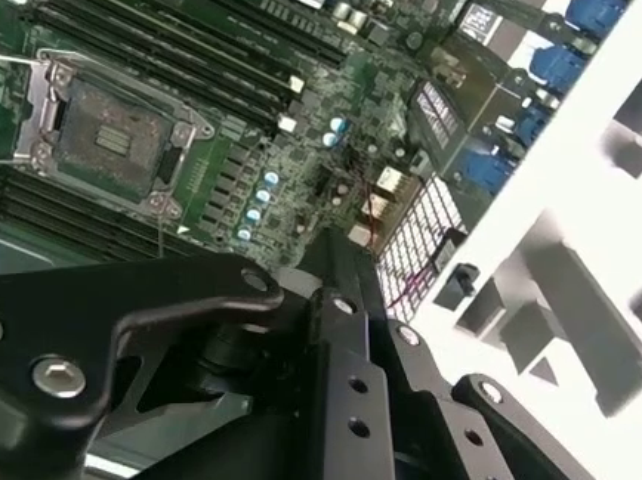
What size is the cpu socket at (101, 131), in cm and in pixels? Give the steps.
Physical size: about 8.9 cm
Endpoints: (30, 101), (183, 165)
Size in the image = sqrt((183 - 30)^2 + (165 - 101)^2) = 166 px
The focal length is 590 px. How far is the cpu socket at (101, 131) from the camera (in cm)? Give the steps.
Distance = focal length * physical size / size in the image = 590 * 8.9 / 166 = 31.6 cm
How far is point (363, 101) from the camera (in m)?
0.327
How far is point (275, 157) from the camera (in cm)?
34.6
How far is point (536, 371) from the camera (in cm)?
39.7
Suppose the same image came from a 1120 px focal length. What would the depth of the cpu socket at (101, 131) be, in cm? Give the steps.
Distance = focal length * physical size / size in the image = 1120 * 8.9 / 166 = 60.0 cm
